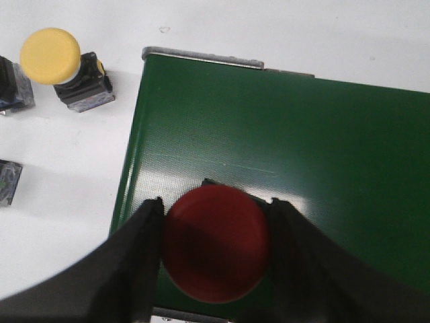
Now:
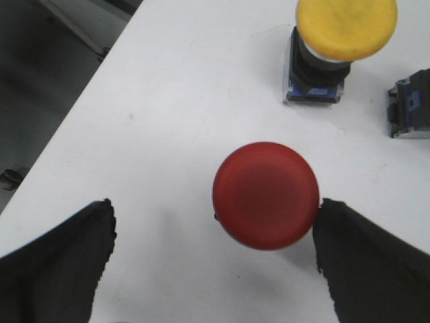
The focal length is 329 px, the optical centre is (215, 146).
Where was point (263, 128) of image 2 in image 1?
out of view
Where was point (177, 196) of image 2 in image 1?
out of view
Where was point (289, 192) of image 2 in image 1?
out of view
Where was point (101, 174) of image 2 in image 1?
out of view
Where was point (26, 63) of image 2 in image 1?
out of view
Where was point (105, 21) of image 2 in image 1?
out of view
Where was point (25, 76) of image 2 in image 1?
out of view
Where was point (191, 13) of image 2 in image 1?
out of view
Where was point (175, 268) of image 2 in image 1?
out of view
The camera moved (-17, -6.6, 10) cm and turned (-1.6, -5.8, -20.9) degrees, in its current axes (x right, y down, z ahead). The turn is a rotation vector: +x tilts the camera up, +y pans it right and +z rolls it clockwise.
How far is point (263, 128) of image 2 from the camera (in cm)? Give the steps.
In image 1: out of view, so can't triangulate
Depth by eye ≈ 19.7 cm
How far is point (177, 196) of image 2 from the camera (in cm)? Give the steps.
In image 1: out of view, so can't triangulate
Depth by eye ≈ 19.4 cm
